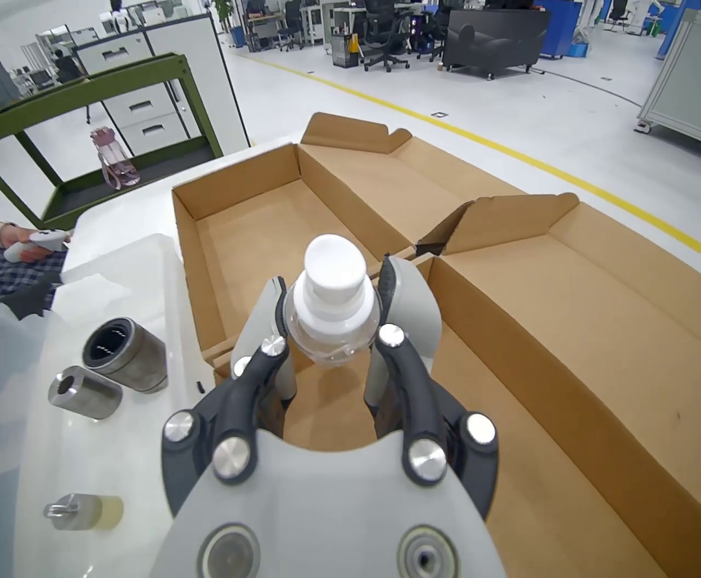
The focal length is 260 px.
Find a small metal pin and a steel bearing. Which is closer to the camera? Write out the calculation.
Small metal pin: pixel (73, 509), depth ≈ 17.0 cm
Steel bearing: pixel (126, 356), depth ≈ 22.1 cm
Comparison: 17.0 < 22.1
Answer: small metal pin
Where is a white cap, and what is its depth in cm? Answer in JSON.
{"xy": [334, 307], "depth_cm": 9.0}
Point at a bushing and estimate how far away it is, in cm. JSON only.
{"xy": [84, 393], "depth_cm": 22.9}
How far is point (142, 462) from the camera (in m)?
0.23
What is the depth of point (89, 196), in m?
0.99
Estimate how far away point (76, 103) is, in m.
0.67
